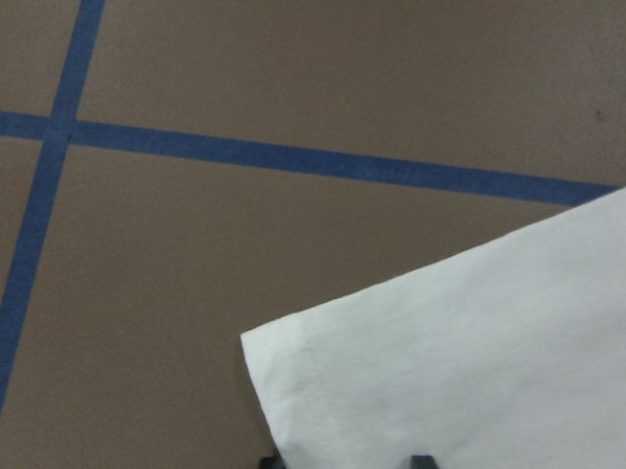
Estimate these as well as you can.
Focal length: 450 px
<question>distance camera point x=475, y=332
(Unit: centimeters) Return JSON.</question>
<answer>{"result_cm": 15.9}</answer>
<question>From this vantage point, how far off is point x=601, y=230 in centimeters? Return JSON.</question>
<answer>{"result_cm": 16.5}</answer>
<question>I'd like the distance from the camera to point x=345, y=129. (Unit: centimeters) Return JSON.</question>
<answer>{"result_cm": 17.5}</answer>
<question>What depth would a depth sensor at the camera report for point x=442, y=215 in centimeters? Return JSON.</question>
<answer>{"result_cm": 16.8}</answer>
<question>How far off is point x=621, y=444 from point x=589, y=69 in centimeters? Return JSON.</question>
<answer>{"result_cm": 13.8}</answer>
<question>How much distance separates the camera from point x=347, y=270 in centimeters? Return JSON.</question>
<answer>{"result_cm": 16.4}</answer>
